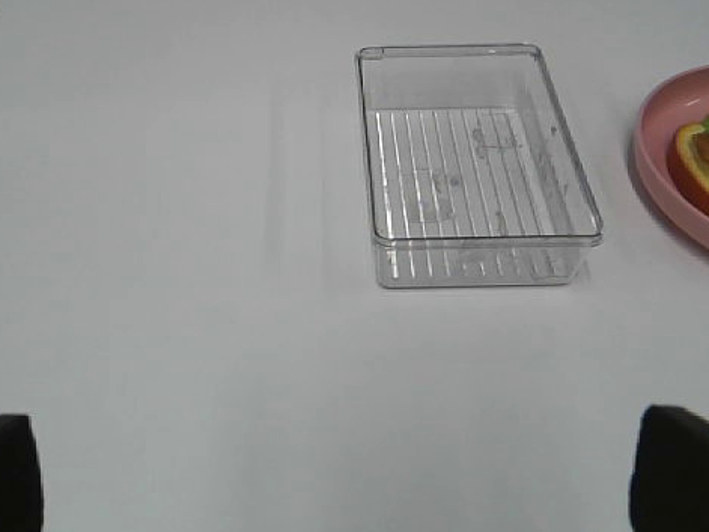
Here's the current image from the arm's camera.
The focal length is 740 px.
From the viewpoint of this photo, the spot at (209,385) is 0.410 m away.
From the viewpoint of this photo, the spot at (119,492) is 0.370 m away.
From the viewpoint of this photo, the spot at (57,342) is 0.425 m away.
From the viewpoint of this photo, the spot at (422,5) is 0.665 m away.
